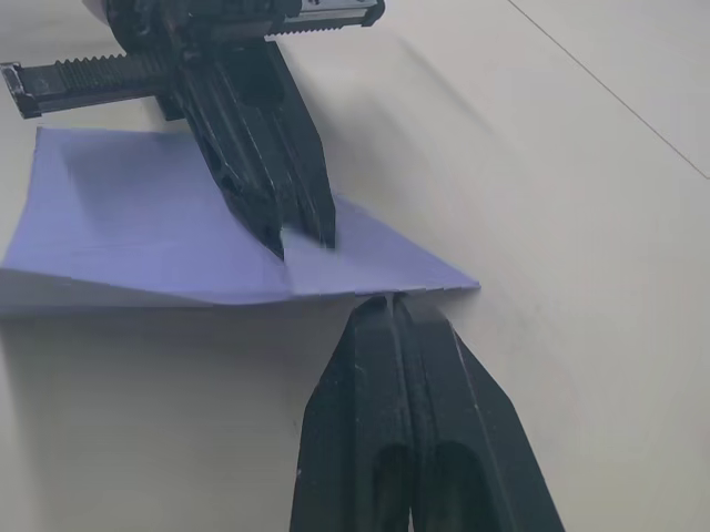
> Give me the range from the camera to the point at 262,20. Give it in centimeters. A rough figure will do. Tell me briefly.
From where the picture was taken, the point at 262,20 is about 13 cm away.
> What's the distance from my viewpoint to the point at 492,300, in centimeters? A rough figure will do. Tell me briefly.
Measured from the camera, the point at 492,300 is 15 cm away.
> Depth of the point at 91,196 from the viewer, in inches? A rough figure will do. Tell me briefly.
The estimated depth of the point at 91,196 from the camera is 5 in.
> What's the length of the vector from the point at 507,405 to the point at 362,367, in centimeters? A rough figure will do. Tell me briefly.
A string stretched from the point at 507,405 to the point at 362,367 would measure 2 cm.
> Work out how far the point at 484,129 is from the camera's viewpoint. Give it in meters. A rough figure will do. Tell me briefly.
Looking through the camera, the point at 484,129 is about 0.21 m away.
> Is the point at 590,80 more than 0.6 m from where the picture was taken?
no
